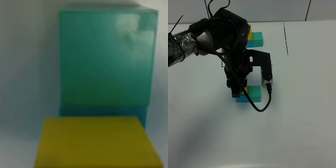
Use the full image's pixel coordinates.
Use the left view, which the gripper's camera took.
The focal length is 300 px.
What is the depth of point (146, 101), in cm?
14.5
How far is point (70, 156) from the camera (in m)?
0.104
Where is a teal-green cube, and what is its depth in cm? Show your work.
Location: (107, 57)
Edges: (108, 8), (108, 105)
Size in the image = 105 − 8 = 97 px
Actual size ≈ 4.4 cm
Distance = focal length × actual size ÷ size in the image = 300 × 4.4 ÷ 97 = 13.6 cm
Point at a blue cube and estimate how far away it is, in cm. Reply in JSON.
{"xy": [102, 111], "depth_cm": 14.8}
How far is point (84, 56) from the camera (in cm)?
13.8
